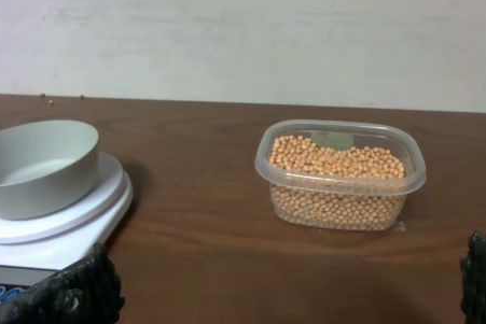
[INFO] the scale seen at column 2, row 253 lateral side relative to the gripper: left
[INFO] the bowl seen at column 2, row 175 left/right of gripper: left
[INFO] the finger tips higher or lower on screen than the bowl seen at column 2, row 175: lower
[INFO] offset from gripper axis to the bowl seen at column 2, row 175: left by 279mm and down by 91mm
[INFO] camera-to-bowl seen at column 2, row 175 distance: 342mm
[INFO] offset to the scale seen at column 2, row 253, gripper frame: left by 235mm, down by 125mm and forward by 155mm
